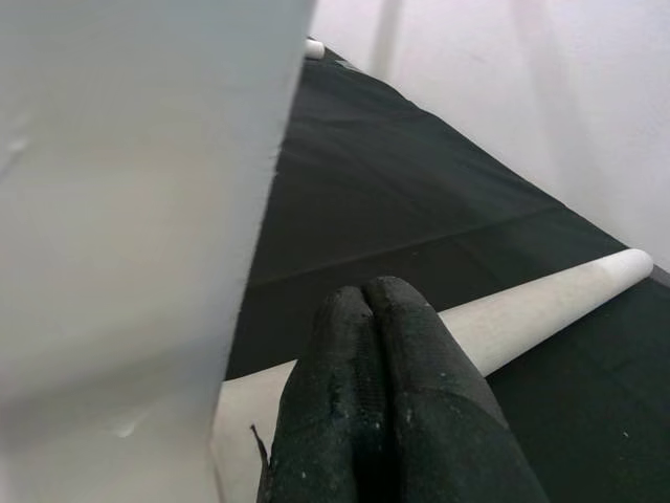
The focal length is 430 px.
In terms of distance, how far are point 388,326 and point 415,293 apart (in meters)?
0.013

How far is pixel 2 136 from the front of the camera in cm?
5.2

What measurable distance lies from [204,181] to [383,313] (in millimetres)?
38

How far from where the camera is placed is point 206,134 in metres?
0.059

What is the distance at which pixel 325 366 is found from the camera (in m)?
0.067

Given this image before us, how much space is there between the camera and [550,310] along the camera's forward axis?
0.305m

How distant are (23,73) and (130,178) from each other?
19 millimetres

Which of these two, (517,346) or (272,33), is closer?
(272,33)

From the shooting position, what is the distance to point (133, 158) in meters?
0.065

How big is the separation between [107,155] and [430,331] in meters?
0.057

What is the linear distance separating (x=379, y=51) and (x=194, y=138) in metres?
0.850

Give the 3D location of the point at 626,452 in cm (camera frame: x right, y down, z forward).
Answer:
(17.2, 12.1, 25.4)

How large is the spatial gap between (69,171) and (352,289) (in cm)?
5.3

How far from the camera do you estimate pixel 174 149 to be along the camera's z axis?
62 millimetres

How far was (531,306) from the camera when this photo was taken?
29.7cm

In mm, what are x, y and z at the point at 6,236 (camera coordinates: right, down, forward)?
(-45, -2, 58)

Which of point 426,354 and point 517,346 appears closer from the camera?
point 426,354

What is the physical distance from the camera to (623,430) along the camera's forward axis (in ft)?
0.877

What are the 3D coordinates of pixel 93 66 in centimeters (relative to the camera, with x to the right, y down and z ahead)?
(-3.2, -2.4, 5.6)

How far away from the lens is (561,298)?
1.048ft
